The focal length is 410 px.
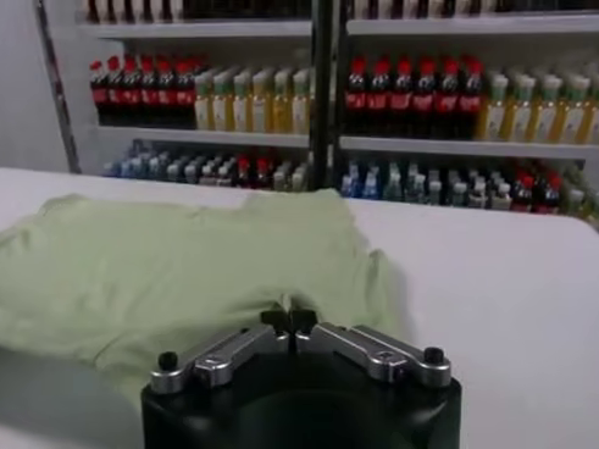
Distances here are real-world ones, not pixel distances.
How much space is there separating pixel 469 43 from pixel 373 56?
0.337 meters

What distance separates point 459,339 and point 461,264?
0.149m

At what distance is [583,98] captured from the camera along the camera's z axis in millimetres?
1232

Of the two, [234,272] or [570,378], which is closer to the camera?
[570,378]

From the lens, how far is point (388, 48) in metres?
1.505

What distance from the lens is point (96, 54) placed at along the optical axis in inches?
76.24

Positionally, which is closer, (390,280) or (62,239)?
(390,280)

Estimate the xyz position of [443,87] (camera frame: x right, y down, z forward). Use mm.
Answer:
(448, -429, 1292)

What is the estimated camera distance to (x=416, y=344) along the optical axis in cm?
40.2

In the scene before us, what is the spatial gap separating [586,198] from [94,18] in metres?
1.779

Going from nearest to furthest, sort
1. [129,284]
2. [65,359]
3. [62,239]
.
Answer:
[65,359]
[129,284]
[62,239]

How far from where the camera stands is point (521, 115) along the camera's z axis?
1271mm

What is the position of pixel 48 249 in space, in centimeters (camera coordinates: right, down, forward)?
(-34.5, 3.4, 53.2)

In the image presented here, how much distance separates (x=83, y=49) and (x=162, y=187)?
174.2 centimetres

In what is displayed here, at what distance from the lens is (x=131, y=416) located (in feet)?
1.052

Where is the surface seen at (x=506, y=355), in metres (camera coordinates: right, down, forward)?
(0.197, 0.125, 0.392)

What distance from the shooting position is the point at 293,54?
5.259 ft

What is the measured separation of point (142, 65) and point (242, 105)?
0.409m

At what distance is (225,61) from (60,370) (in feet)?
5.013

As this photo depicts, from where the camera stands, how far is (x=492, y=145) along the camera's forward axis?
1297 mm

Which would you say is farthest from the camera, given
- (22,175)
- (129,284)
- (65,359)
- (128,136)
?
(128,136)

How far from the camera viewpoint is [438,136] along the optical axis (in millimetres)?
1347

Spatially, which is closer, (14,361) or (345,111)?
(14,361)
